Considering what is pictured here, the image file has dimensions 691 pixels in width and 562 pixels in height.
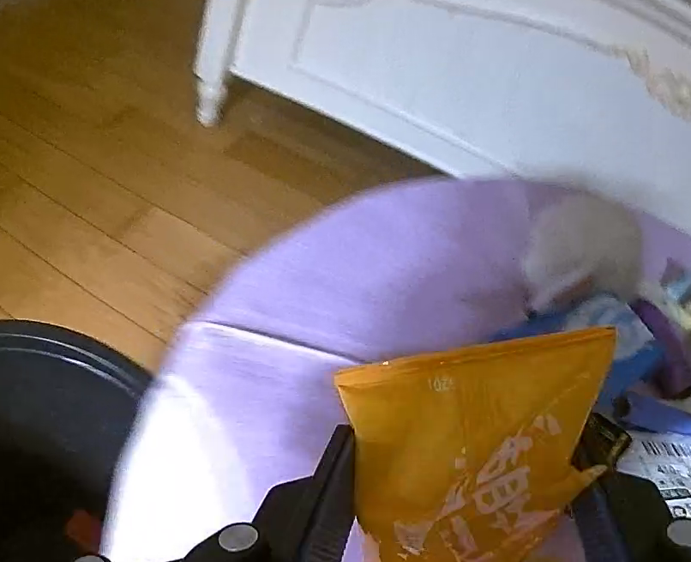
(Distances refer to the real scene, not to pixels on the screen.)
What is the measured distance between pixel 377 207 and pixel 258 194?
90.4 centimetres

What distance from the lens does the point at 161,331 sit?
2.771 ft

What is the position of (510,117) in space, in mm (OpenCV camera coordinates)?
(325, -338, 1007)

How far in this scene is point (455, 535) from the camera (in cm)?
10.2

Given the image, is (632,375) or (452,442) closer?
(452,442)

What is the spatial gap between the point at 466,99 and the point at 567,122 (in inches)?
8.34

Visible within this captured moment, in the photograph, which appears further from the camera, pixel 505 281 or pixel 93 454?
pixel 93 454

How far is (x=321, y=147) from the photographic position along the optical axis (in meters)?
1.34

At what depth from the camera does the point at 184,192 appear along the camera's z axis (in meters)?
1.09

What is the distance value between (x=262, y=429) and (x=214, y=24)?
3.728 ft

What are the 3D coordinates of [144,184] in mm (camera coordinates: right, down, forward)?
(-442, -206, 1075)

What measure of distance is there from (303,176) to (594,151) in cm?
65.7

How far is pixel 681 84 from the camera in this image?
0.80 meters

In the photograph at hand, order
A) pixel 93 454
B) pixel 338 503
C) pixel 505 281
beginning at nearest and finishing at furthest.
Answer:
1. pixel 338 503
2. pixel 505 281
3. pixel 93 454

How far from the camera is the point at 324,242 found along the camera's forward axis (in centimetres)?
24.9

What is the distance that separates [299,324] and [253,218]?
0.91 m

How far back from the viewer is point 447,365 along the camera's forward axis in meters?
0.11

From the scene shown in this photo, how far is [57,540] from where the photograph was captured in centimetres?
40.9

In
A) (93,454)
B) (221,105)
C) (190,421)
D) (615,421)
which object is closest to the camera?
(190,421)

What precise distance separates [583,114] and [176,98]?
3.381 feet

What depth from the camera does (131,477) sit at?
6.37 inches

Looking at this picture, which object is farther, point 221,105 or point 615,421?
point 221,105

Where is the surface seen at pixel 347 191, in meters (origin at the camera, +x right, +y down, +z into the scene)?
(0.002, -0.209, 1.237)
